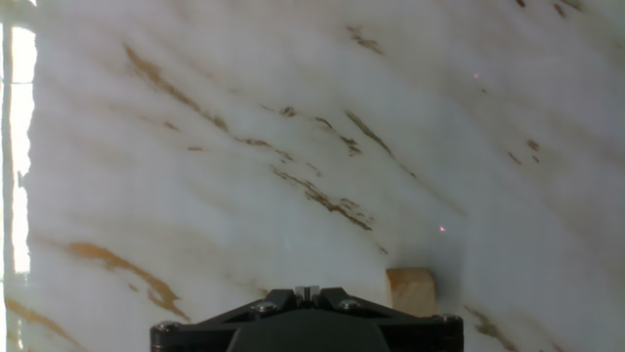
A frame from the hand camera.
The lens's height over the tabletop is 13 in.
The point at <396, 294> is 1 in above the tabletop.
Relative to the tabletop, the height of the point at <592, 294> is 0 in.
